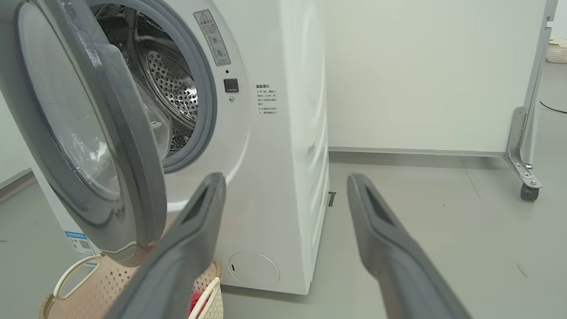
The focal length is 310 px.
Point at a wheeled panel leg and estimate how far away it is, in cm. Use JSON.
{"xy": [529, 191], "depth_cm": 85.2}
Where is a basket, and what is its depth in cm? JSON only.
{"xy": [72, 312], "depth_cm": 57.2}
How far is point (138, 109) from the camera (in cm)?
29.8
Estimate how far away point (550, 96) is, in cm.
157.9
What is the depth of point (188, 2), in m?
0.437
